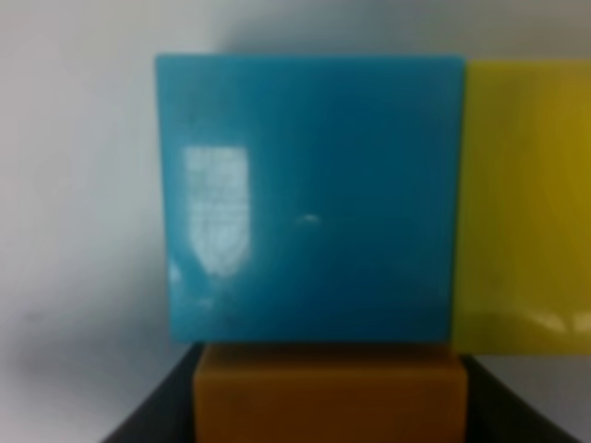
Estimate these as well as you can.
**Estimate the camera's range to the yellow cube at pixel (526, 203).
A. 0.081 m
B. 0.048 m
C. 0.138 m
D. 0.233 m**
A.

**how far between the yellow cube at pixel (526, 203) and the blue cube at pixel (309, 198)
A. 0.056 m
B. 0.031 m**
B.

**What is the distance between the camera and the orange cube at pixel (329, 392)?
A. 0.091 m
B. 0.128 m
C. 0.065 m**
A.

